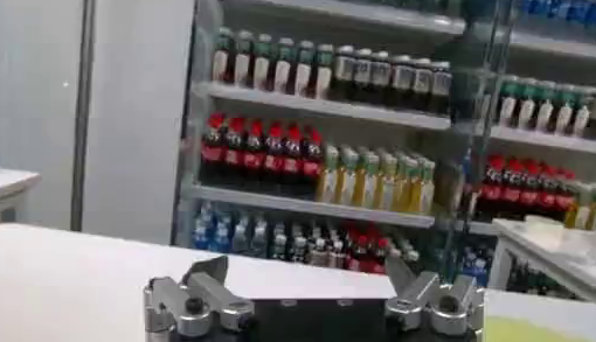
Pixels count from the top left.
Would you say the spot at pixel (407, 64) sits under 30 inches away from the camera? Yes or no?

No

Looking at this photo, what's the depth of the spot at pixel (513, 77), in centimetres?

About 143.7 centimetres

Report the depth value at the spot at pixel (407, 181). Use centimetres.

About 142.5 centimetres

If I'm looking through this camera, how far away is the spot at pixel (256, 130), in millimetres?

About 1394 millimetres

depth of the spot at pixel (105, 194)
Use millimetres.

About 1937 millimetres

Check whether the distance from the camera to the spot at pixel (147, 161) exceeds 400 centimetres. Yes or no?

No

